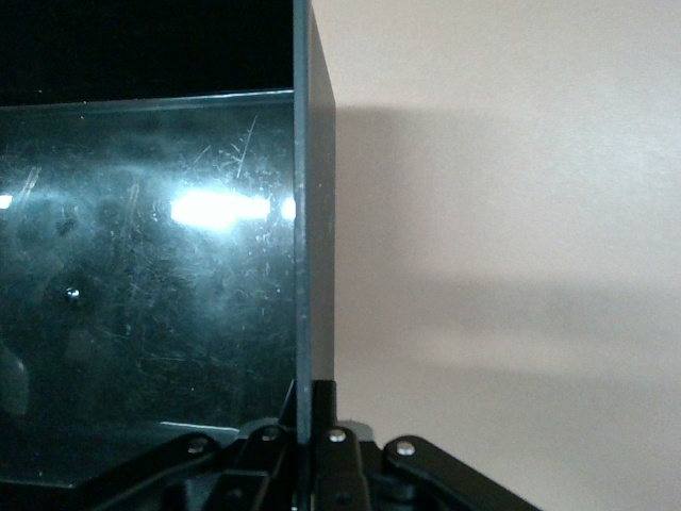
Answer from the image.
Please compute the straight-line distance between the surface at (371, 491) and the surface at (448, 130). (Unit: mm) Roughly is fine. Just the number.
Answer: 192
Distance of the thin wall at pixel (314, 213) relative to the surface at (364, 426)? (Unit: mm) Roughly is fine. Just the number. Write none for anything that's not in the picture.
Answer: 171
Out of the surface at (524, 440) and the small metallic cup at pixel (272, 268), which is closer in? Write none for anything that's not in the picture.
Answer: none
